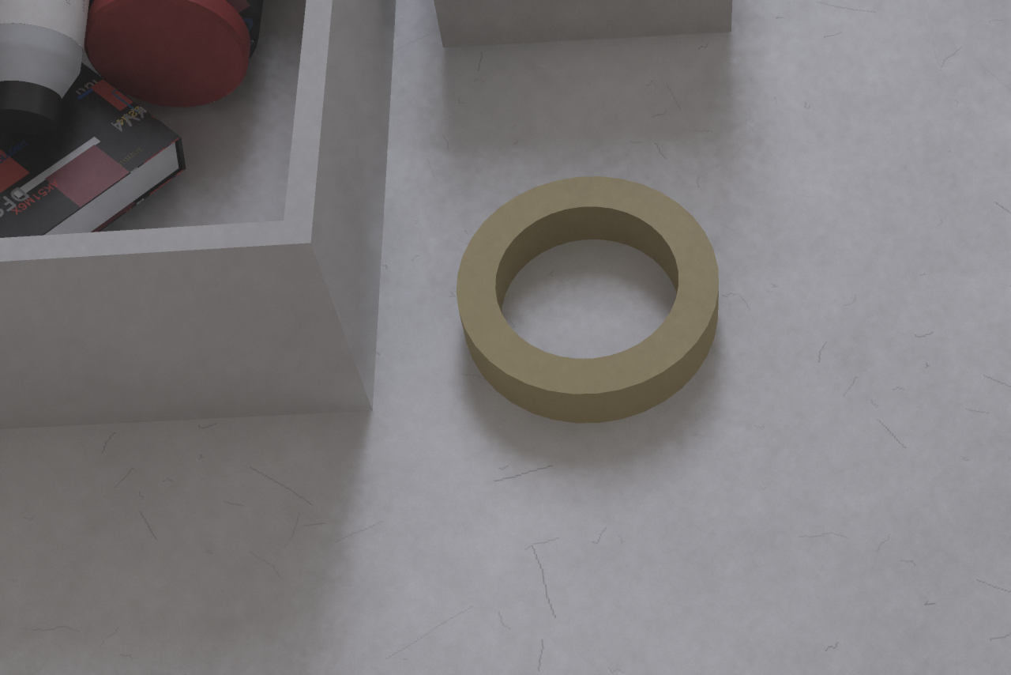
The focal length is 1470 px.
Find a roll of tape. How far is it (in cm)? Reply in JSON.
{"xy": [602, 377], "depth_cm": 58.3}
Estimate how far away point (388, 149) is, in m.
0.688
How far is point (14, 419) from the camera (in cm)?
62.1
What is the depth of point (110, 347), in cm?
57.2
